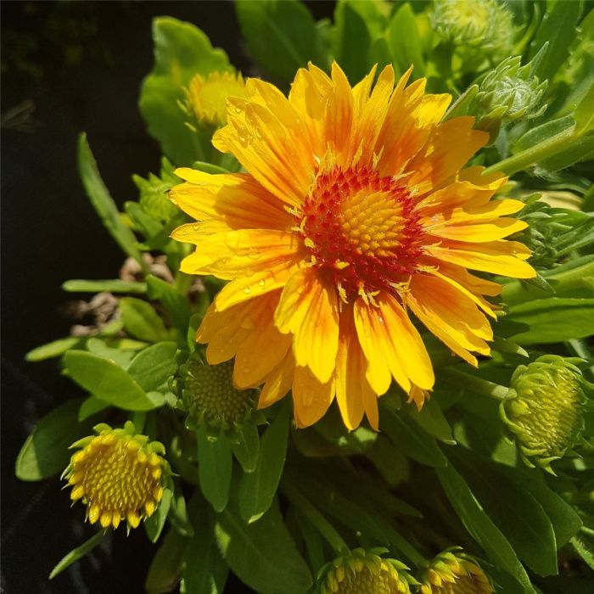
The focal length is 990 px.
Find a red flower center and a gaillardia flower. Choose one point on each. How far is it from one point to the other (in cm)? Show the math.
Red flower center: pixel (361, 229), depth ≈ 21.8 cm
Gaillardia flower: pixel (346, 239), depth ≈ 21.7 cm
Gap across the image ≈ 0.4 cm
Depth gap = 21.8 - 21.7 = 0.1 cm
Straight-line distance = sqrt(gap across the image^2 + depth gap^2) = sqrt(0.4^2 + 0.1^2) = 0.4 cm
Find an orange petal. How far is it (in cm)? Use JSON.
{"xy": [311, 321], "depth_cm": 20.4}
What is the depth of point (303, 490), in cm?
27.3
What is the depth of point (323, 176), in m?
0.219
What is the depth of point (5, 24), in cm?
31.9
